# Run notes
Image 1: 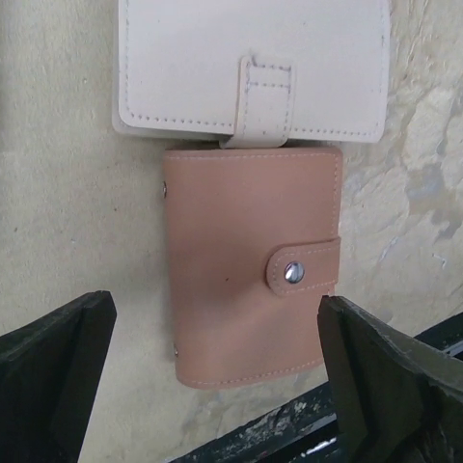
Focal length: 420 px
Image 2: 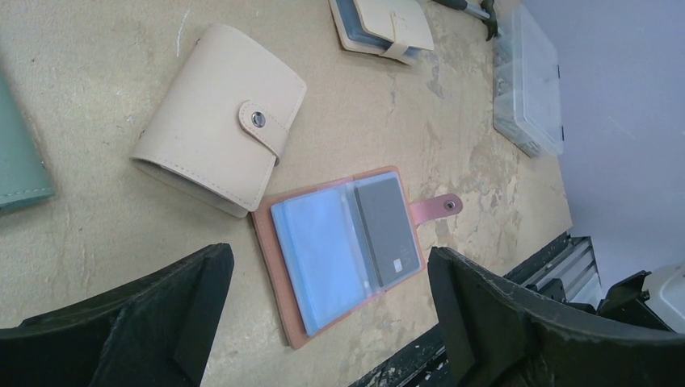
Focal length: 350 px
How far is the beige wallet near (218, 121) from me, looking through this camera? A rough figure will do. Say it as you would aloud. Twenty centimetres
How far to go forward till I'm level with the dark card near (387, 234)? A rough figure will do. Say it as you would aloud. Ten centimetres
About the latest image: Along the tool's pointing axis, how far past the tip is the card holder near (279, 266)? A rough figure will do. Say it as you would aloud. Four centimetres
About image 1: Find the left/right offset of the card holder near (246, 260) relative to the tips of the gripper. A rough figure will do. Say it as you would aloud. One centimetre right
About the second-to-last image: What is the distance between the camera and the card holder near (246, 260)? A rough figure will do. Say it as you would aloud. Seventeen centimetres
